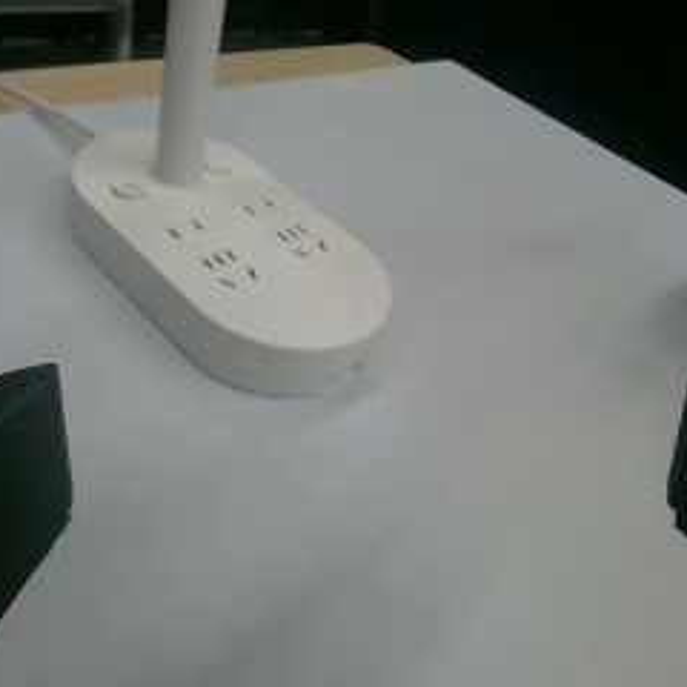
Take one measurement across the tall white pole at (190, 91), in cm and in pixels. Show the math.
Physical size ~ 2.2 cm
Endpoints: (161, 90), (212, 93)
Apparent size = sqrt((212 - 161)**2 + (93 - 90)**2) = 51 px
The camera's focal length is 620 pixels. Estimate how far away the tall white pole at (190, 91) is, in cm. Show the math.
Distance from the camera = focal length * physical size / apparent size = 620 * 2.2 / 51 = 26.7 cm
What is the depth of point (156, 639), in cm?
18.3
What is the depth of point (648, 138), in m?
0.950
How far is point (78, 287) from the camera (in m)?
0.278
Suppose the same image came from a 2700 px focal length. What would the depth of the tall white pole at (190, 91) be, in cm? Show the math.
Distance from the camera = focal length * physical size / apparent size = 2700 * 2.2 / 51 = 116.5 cm
